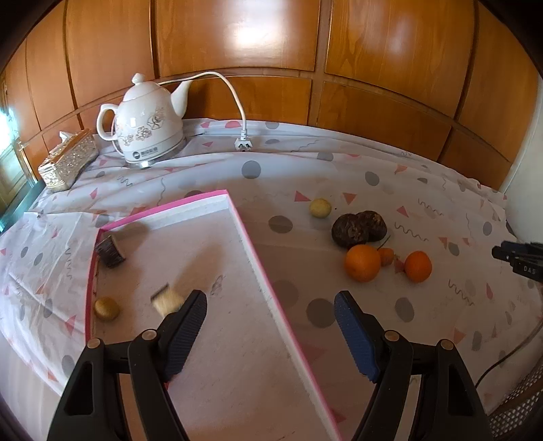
Where along the depth axis is pixel (310, 236), counting from the camera (inches)? Roughly is fine. Answer in JSON. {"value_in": 10}
please estimate depth for pixel (334, 166)
Use inches. Roughly is fine. Answer in JSON. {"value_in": 13}
how far away is pixel (334, 166) from pixel (431, 194)
Use inches. Roughly is fine. Answer in JSON. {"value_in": 9}
Compute the depth of pixel (429, 317) in camera coordinates. Use inches. Roughly is fine. Answer in JSON. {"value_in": 7}
Measure the straight-line distance from pixel (429, 317) to pixel (310, 236). Use inches. Roughly is fine. Answer in JSON. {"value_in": 7}
whats closer to the camera pixel (258, 382) or pixel (346, 248)
Answer in JSON. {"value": "pixel (258, 382)"}
Which has the larger distance to the camera, pixel (431, 194) or pixel (172, 362)? Answer in JSON. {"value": "pixel (431, 194)"}
